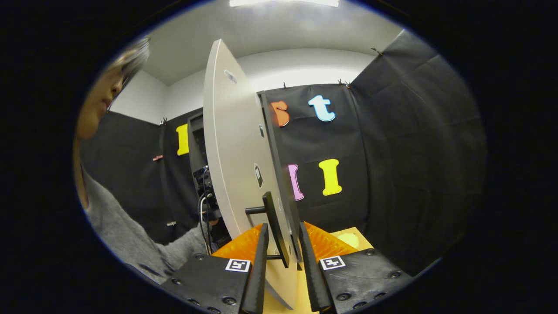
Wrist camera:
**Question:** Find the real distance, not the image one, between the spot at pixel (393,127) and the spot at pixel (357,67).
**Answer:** In the real scene, the spot at pixel (393,127) and the spot at pixel (357,67) are separated by 50.2 inches, point to point.

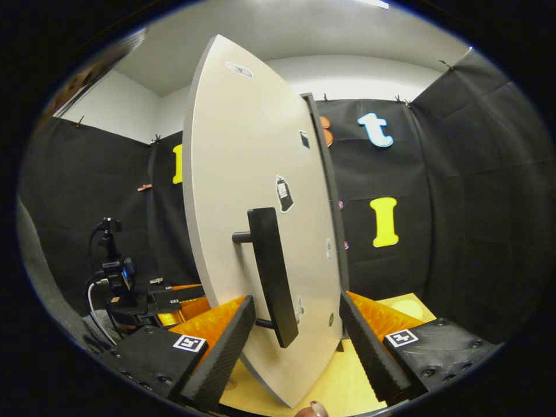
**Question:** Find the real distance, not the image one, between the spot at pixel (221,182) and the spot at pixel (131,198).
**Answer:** In the real scene, the spot at pixel (221,182) and the spot at pixel (131,198) are separated by 48.9 inches, point to point.

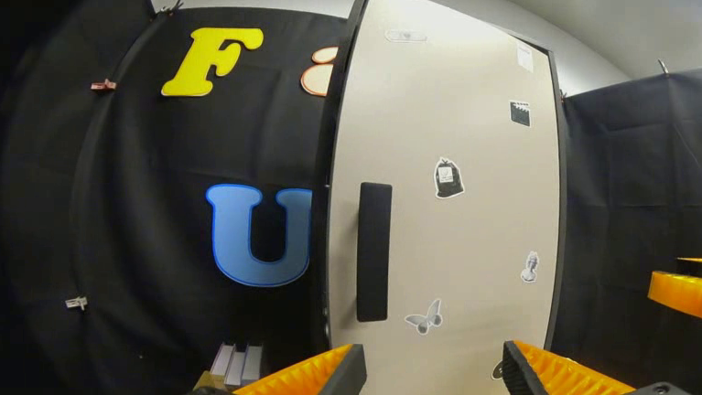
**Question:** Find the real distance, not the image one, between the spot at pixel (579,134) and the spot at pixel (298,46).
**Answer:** In the real scene, the spot at pixel (579,134) and the spot at pixel (298,46) are separated by 51.8 inches, point to point.

